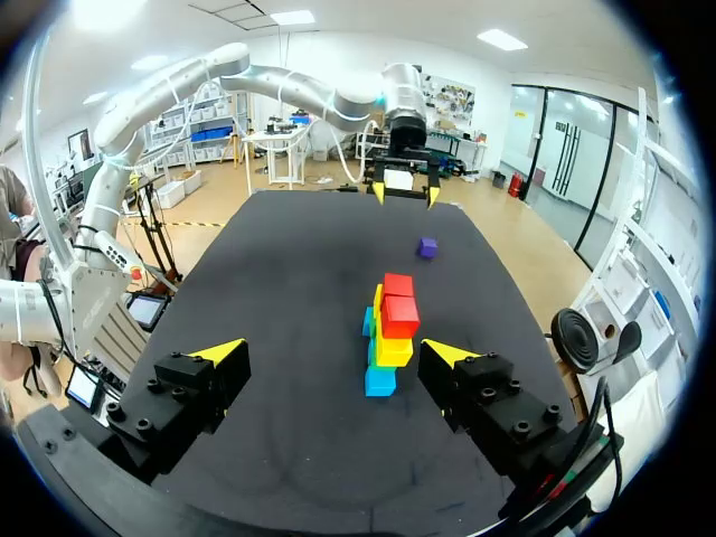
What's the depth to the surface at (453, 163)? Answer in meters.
3.812 m.
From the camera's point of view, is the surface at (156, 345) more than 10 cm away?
Yes.
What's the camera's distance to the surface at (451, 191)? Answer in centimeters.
312.9 cm.
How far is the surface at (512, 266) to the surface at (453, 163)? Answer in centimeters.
282.1 cm.
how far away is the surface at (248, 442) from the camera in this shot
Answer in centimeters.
18.7 cm.
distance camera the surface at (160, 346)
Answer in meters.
0.260 m.
